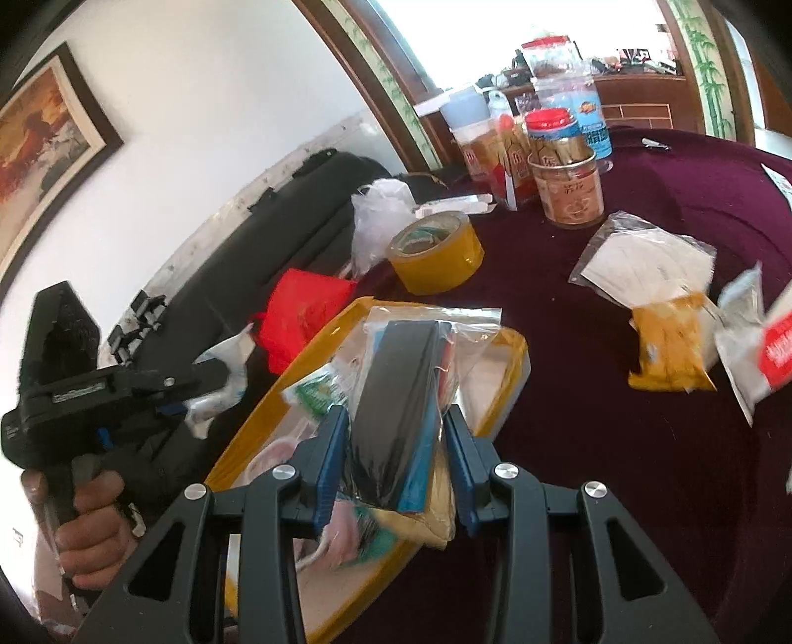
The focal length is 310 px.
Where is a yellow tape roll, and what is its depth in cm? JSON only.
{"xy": [438, 251], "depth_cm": 30.2}
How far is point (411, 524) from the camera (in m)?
0.133
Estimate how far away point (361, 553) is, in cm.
15.4
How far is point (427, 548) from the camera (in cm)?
15.8
